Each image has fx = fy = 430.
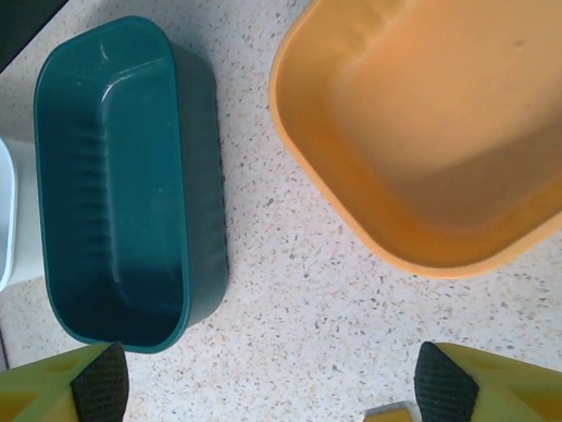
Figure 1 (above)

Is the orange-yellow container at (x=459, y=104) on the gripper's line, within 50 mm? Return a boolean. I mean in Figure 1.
false
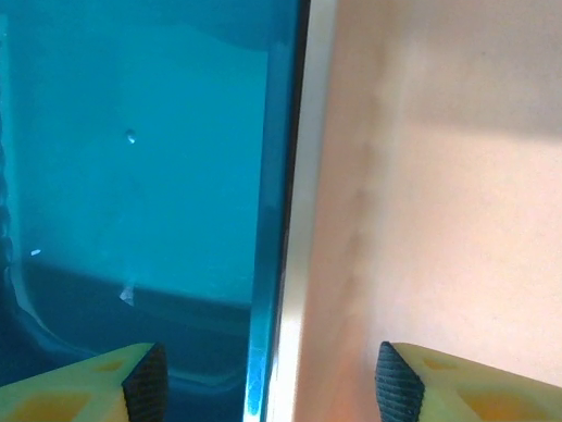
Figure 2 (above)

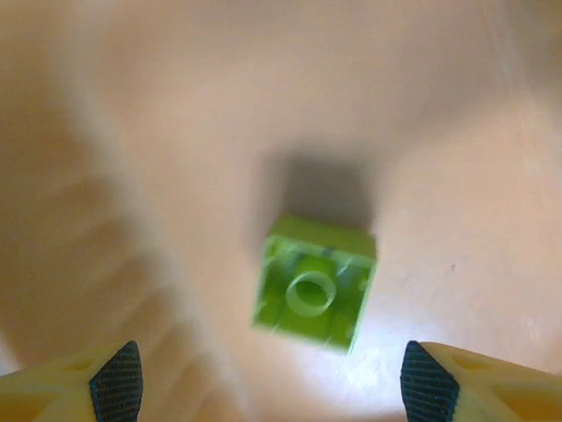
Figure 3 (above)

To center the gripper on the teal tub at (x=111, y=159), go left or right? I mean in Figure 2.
Left, that's it.
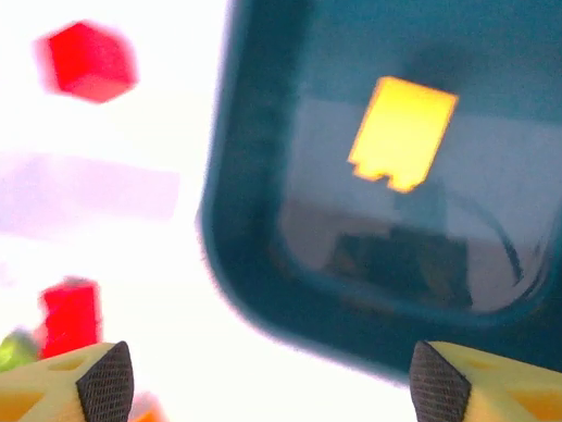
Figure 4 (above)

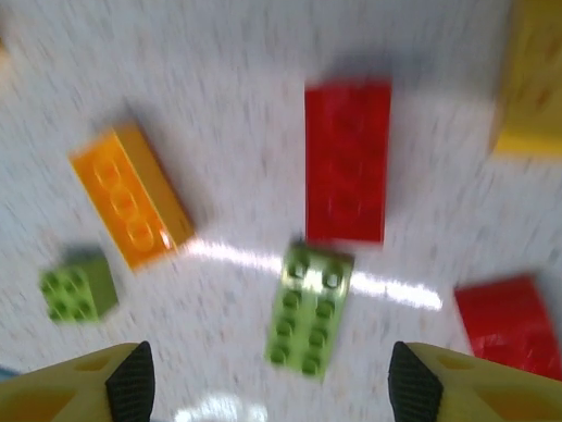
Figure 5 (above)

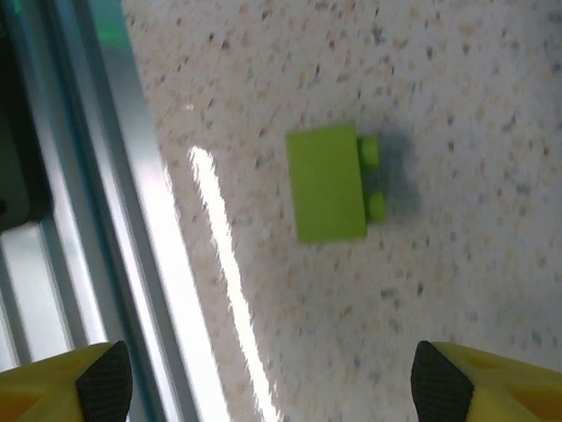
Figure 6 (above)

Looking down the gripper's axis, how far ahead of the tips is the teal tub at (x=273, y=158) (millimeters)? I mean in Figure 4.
Looks like 148 mm.
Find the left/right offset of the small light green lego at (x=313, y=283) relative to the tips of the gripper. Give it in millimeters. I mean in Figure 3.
Around 13 mm right.
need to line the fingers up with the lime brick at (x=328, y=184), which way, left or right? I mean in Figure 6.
The lime brick at (x=328, y=184)? right.
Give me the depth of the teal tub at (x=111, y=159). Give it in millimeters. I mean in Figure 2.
Estimated at 181 mm.
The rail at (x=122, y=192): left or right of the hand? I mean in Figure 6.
My answer: left.
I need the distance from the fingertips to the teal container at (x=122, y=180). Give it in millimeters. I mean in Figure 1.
The gap is 345 mm.
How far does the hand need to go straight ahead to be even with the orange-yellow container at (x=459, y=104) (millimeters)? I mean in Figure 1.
Something like 184 mm.
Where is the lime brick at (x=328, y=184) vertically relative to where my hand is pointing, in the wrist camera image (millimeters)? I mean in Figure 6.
26 mm up in the wrist view.
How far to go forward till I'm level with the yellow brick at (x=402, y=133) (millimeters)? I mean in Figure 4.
109 mm along the approach axis.
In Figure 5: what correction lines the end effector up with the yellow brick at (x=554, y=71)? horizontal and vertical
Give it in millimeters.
95 mm right and 50 mm up should do it.
